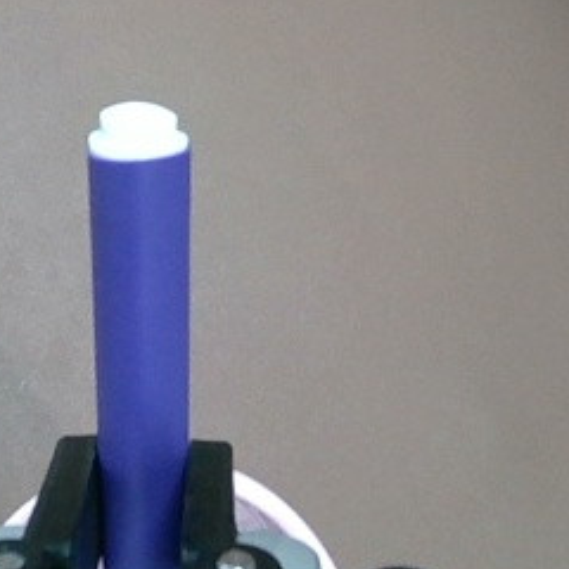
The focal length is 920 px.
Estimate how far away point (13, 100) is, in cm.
33.9
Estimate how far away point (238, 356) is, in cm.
31.5
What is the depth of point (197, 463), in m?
0.151
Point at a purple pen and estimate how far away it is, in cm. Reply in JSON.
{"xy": [143, 354], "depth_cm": 14.1}
